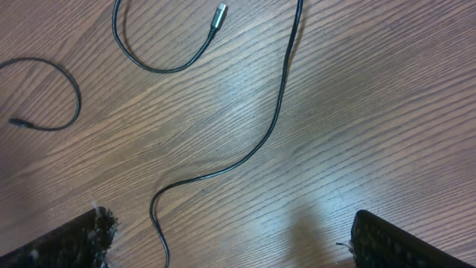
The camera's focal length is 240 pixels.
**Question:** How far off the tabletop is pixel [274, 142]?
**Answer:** It's 0.0 inches up.

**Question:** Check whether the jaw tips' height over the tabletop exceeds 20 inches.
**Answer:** no

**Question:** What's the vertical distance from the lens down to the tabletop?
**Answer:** The camera is at 12.4 inches.

